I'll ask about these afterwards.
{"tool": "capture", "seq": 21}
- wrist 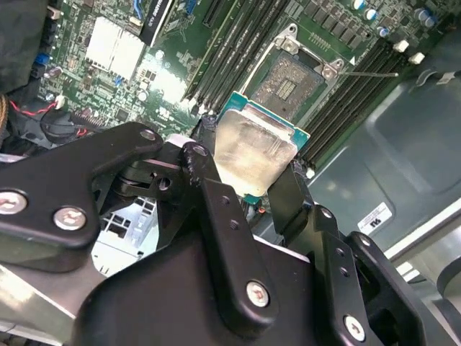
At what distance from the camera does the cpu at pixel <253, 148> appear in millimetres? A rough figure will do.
143 mm.

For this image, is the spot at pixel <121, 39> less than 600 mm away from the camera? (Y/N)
Y.

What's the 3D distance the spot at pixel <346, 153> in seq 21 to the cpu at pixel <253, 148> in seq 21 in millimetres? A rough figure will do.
200 mm.

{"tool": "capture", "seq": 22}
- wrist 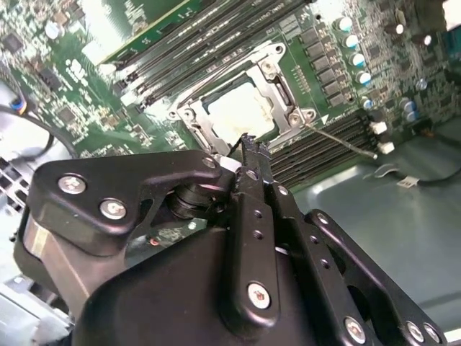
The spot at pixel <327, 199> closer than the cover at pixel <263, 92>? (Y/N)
N.

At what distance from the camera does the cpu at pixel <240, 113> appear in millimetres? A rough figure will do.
218 mm.

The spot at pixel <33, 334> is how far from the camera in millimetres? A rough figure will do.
241 mm.

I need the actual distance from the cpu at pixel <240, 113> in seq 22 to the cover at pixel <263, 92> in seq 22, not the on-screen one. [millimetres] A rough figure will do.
23 mm.

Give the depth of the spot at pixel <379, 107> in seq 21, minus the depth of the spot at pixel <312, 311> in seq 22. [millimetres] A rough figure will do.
220 mm.

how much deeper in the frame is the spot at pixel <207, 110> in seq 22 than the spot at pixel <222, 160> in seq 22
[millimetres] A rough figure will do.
86 mm.

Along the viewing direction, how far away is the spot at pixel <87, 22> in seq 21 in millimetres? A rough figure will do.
255 mm.

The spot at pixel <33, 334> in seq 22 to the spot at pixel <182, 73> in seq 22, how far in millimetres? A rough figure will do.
251 mm.

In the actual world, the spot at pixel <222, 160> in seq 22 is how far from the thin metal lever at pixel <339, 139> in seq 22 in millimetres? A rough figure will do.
140 mm.

